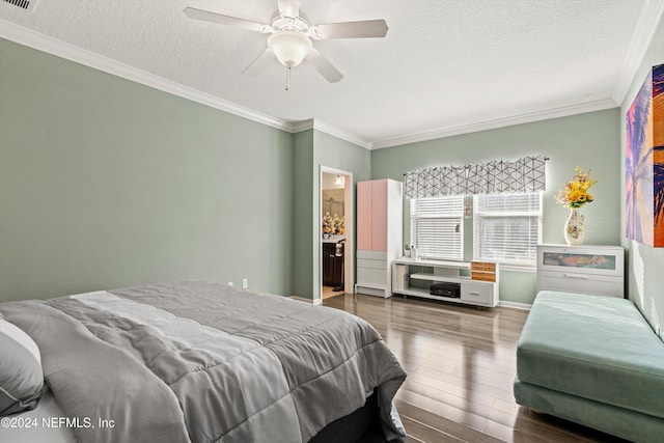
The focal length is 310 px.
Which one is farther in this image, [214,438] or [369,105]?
[369,105]

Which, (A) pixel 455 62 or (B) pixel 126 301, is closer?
(B) pixel 126 301

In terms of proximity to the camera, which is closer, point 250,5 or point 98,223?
point 250,5

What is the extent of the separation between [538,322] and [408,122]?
11.3ft

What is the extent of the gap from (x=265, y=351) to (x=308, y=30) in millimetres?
2161

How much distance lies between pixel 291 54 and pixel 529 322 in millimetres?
2746

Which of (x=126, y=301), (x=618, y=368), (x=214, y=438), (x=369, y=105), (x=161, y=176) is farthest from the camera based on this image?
(x=369, y=105)

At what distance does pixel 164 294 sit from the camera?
2318 mm

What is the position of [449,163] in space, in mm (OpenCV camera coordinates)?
(1962, -968, 5152)

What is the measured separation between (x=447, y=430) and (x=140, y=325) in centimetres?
184

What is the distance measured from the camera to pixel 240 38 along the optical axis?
2668 millimetres

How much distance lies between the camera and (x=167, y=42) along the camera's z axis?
2.73 m

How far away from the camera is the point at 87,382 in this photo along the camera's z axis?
38.0 inches

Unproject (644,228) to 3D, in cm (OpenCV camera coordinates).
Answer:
(236, 5, 233)

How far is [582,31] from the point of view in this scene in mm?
2557

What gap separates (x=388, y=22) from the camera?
2.45 metres

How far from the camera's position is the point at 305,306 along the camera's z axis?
6.48 ft

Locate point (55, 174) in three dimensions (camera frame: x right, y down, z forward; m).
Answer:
(-2.46, -0.42, 2.76)

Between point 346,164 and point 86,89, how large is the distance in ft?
12.0

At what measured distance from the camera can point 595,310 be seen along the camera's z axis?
2.67 meters

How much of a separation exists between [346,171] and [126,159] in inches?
130

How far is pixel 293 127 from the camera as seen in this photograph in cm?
501

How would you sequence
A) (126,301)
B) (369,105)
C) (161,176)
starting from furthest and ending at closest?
(369,105)
(161,176)
(126,301)
